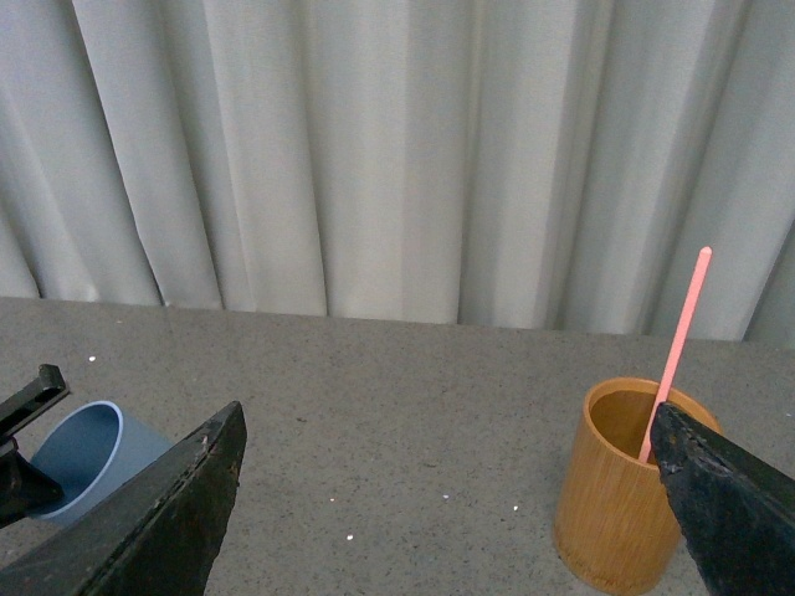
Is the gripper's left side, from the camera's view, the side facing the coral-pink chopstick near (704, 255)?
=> no
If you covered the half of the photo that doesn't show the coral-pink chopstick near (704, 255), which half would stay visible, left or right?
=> right
